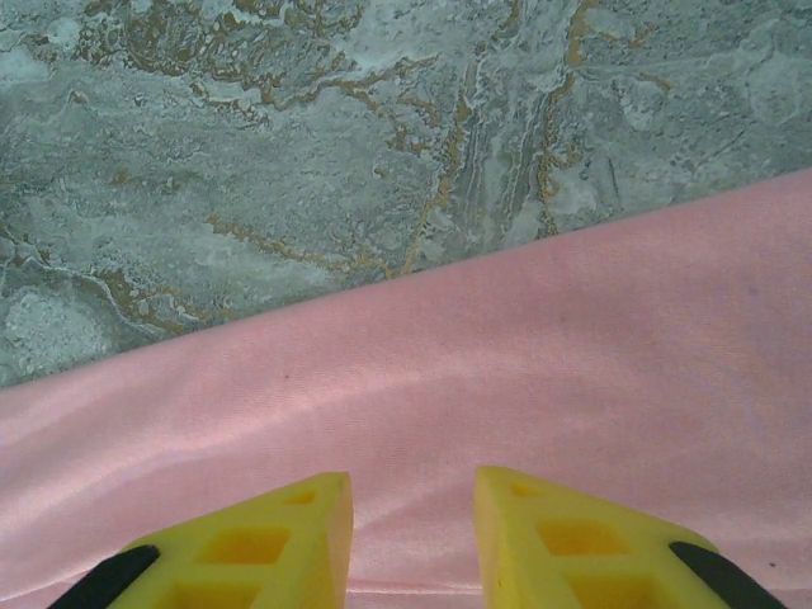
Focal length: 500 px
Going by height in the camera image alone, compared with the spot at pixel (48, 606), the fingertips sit higher.
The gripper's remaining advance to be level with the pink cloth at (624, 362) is 3.9 cm.
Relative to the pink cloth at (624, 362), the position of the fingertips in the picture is lower.
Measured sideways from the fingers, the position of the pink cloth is 5.5 cm right.
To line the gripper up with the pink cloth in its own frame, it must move 0.5 cm up.
